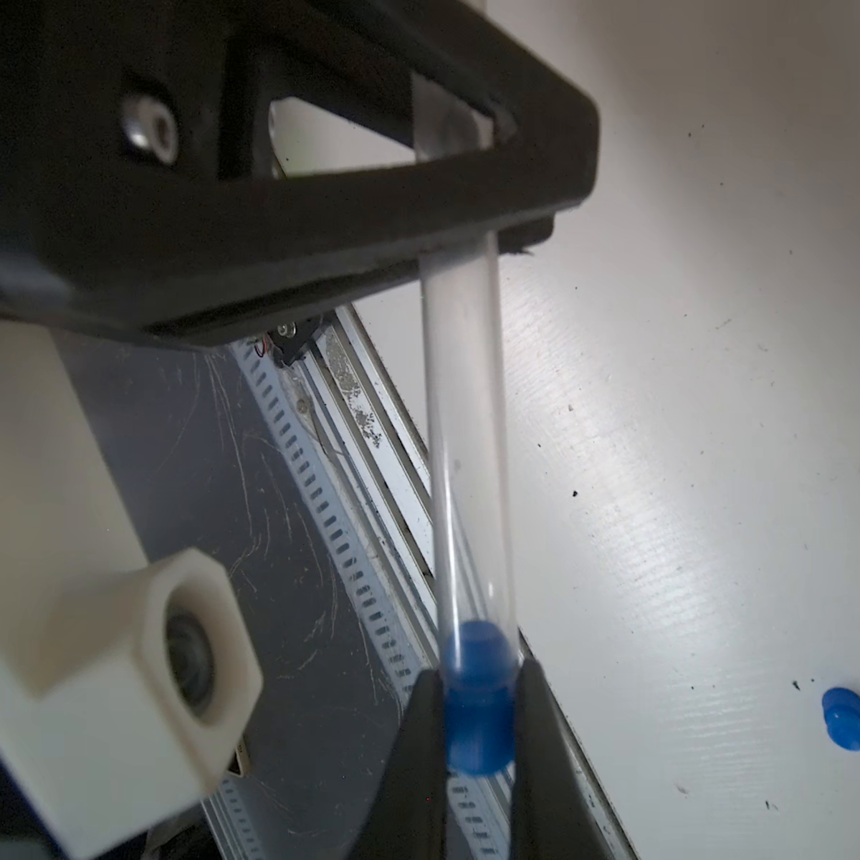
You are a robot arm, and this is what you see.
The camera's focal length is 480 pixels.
**Question:** On which side of the blue stopper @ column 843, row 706, right or left as the camera sees it, should a brace go so it doesn't tip when the gripper pulls it sideways?
**Answer:** left

**Question:** With two side-by-side cameras at this spot, which would have the smaller pixel offset between views: the tube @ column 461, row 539 or the blue stopper?
**Answer:** the blue stopper

**Question:** Scanning the image from right to left, would you reach the blue stopper after or before the gripper?
**Answer:** before

